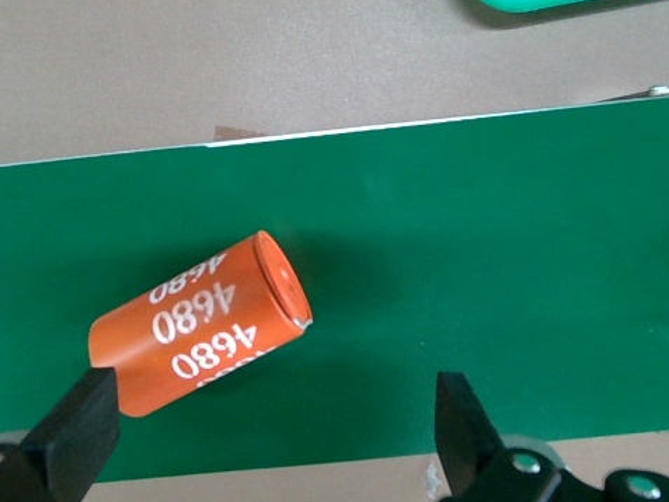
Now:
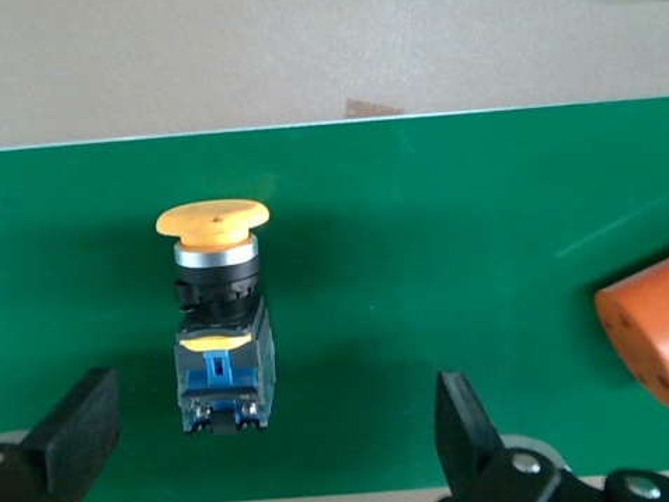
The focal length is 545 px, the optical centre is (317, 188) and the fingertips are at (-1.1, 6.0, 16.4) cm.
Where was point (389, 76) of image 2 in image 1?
[252, 104]
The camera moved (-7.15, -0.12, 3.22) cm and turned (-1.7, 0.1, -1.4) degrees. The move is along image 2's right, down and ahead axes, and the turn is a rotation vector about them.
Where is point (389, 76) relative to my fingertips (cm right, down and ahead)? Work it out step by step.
Match in image 1: (252, 104)
Lens distortion: small
Corrected for the turn = (252, 104) rotated by (1.7, -0.1, 1.4) degrees = (253, 86)
Shift in x = 253 - 389 = -136 px
Pixels from centre = 253 - 317 = -64 px
Depth = (focal length · move right - pixels from centre · move ahead) / shift = (545 · (-7.15) - (-64) · 3.22) / (-136) = (-3896.75 - (-206.08)) / (-136) = -3690.67 / (-136) = 27.1 cm
Right of the camera = (x - centre x) · depth / focal length = (389 - 317) · 27.1 / 545 = 3.6 cm
Down from the camera = (y - centre y) · depth / focal length = (76 - 188) · 27.1 / 545 = -5.6 cm
From the fingertips = (right, down, depth) - fingertips = (3.6, -5.6, 27.1) - (-1.1, 6.0, 16.4) = (4.7, -11.6, 10.7) cm
Between the fingers? no
